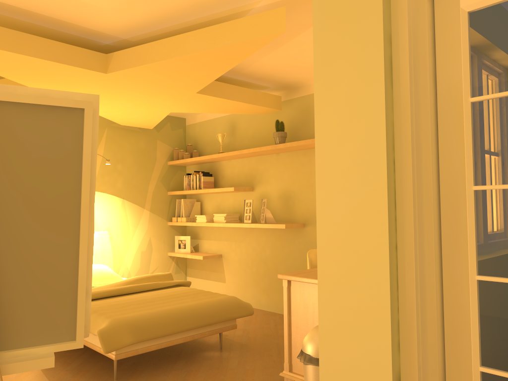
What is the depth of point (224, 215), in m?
5.193
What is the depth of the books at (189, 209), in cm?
570.3
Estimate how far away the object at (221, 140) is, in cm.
530.4
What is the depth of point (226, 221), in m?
5.176
